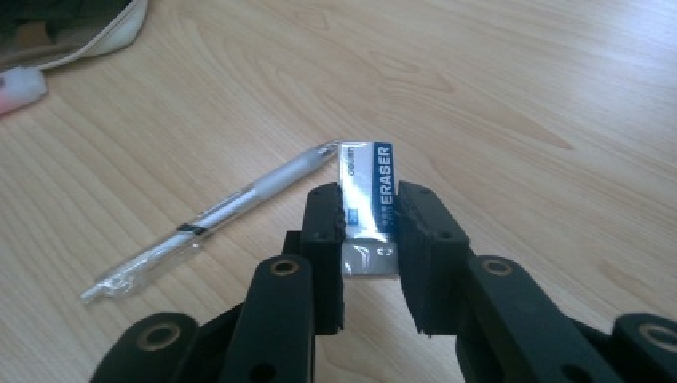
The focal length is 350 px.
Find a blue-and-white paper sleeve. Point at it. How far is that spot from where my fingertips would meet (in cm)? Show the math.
Where the fingertips would meet: pixel (365, 211), depth ~ 11.2 cm
Blue-and-white paper sleeve: pixel (368, 205), depth ~ 9.3 cm
Forward = object depth - fingertip depth = 9.3 - 11.2 = -1.9 cm
Right of the fingertips ~ -0.1 cm
Down from the fingertips ~ -0.3 cm
Total distance = sqrt(forward**2 + right**2 + down**2) = sqrt((-1.9)**2 + (-0.1)**2 + (-0.3)**2) = 1.9 cm
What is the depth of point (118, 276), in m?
0.16
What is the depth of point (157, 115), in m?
0.22
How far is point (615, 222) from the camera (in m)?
0.16
